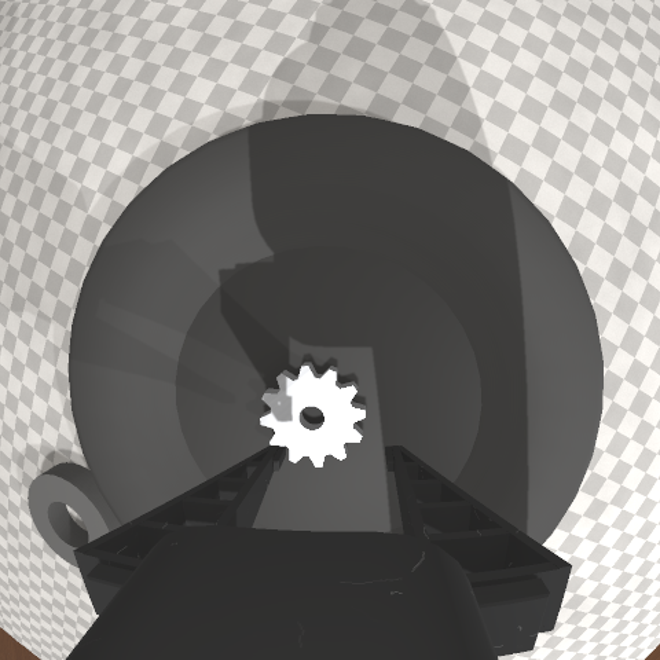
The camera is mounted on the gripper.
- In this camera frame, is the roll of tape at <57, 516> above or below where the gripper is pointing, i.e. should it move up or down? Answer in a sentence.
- In the camera picture, the jaws need to travel toward the roll of tape by going down.
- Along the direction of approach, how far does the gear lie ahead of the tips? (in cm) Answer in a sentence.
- The gripper's remaining advance to be level with the gear is 1.7 centimetres.
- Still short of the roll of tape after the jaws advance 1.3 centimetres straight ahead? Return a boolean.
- True
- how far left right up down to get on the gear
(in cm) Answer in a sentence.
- Getting the TCP in line with the gear takes 1.4 centimetres to the left and 0.2 centimetres up.
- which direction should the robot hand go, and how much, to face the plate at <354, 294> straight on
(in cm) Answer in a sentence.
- Before approaching the plate, the arm must first move 0.7 centimetres to the right and 6.1 centimetres up.
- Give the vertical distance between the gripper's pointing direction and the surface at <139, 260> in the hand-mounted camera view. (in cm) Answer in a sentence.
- In the end effector frame, the vertical misalignment between the approach axis and the surface at <139, 260> is 7.8 centimetres up.
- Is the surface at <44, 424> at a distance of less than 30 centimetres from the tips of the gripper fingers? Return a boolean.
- True
